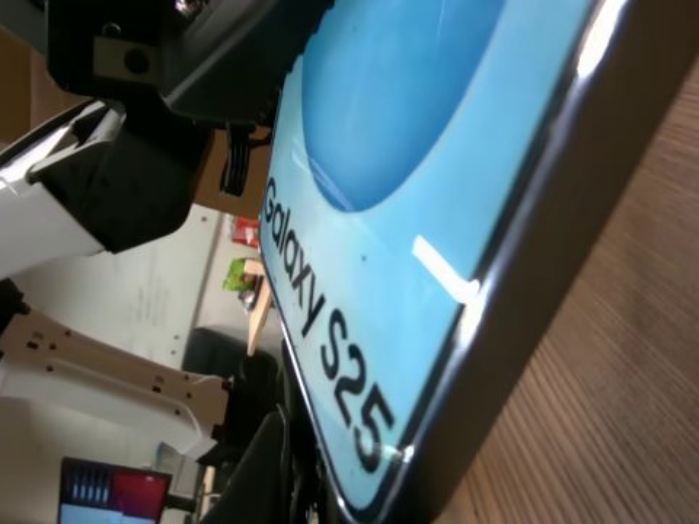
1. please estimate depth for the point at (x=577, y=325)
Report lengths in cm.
Roughly 27.2 centimeters from the viewpoint.
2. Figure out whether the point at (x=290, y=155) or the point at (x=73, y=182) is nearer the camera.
The point at (x=290, y=155) is in front.
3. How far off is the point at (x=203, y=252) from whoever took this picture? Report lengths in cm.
The camera is 254.1 centimeters from the point at (x=203, y=252).
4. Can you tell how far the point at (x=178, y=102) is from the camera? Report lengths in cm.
I'd estimate 9.2 centimeters.
